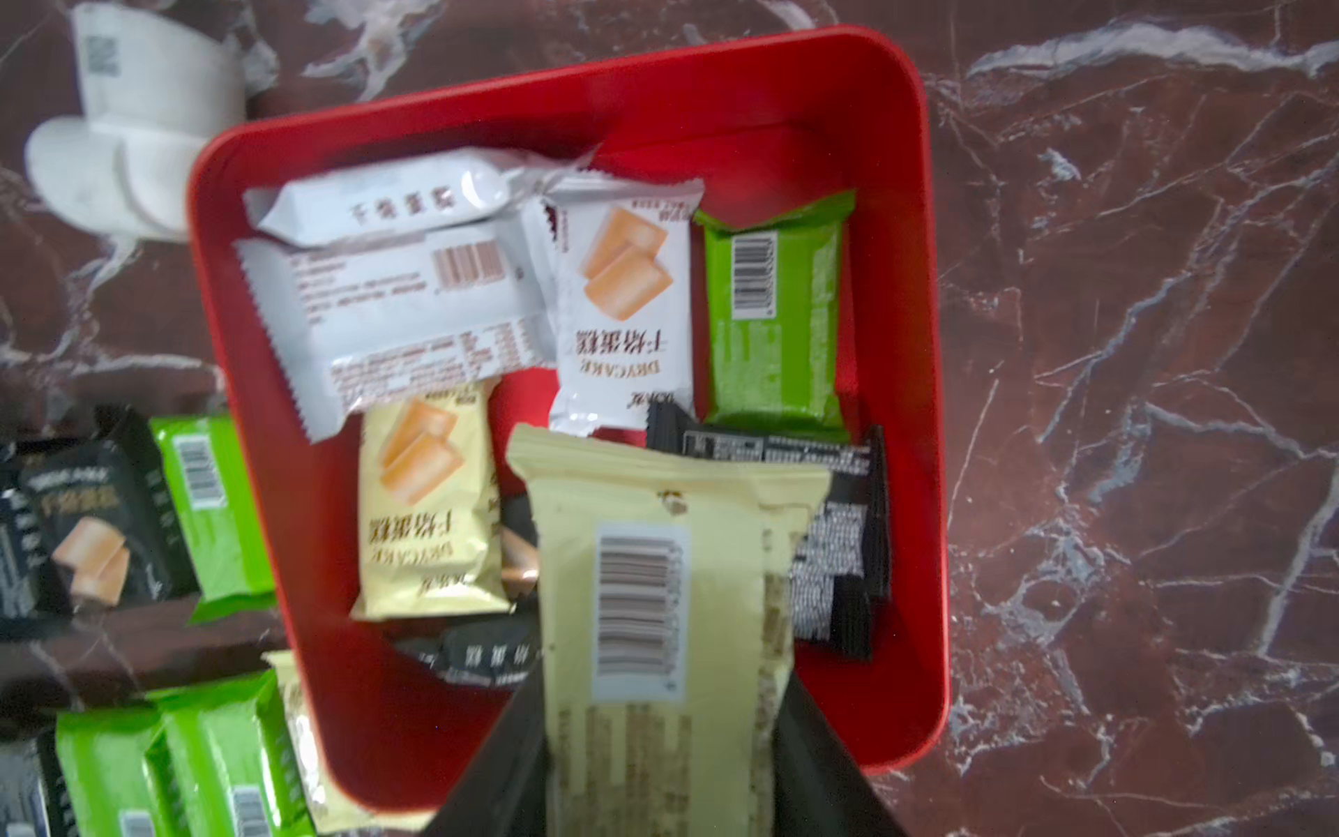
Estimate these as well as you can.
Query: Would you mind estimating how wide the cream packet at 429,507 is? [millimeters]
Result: ~47mm.
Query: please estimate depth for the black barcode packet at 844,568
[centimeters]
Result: ~15.4cm.
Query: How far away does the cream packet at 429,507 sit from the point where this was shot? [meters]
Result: ~0.156m.
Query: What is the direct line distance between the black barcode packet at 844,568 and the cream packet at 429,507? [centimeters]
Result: ~13.8cm.
